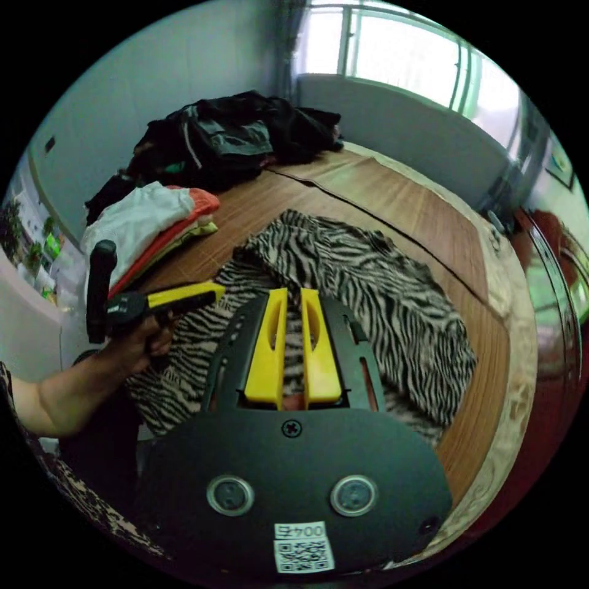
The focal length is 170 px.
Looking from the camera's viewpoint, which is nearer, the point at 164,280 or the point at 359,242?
the point at 164,280

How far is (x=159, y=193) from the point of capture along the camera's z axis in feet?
1.121

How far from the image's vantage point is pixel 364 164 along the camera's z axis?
70.5 cm

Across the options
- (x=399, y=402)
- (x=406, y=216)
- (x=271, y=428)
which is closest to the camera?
(x=271, y=428)

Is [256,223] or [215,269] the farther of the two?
[256,223]

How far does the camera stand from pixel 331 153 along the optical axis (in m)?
0.745

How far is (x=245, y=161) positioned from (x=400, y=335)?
0.715 meters

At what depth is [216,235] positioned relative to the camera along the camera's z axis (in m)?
0.403

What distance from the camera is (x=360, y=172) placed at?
633 millimetres

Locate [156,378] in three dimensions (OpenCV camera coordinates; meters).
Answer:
(-0.260, 0.146, 0.236)

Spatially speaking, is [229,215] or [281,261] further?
[229,215]

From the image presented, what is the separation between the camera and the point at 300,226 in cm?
40.9

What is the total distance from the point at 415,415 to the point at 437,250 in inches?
19.44

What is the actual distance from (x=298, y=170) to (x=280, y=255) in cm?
49.1

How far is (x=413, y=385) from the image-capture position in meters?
0.259

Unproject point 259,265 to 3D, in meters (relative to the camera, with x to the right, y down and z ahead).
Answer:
(-0.078, -0.073, 0.354)

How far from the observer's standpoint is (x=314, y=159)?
2.190ft

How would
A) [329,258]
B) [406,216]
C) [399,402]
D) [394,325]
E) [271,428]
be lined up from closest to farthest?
[271,428]
[399,402]
[394,325]
[329,258]
[406,216]

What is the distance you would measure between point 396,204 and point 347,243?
1.169ft

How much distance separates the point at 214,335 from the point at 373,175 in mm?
914

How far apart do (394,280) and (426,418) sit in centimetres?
31.1

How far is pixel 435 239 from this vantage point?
0.462 meters

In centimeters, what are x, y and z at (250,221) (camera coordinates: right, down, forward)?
(-12.4, -21.3, 42.9)
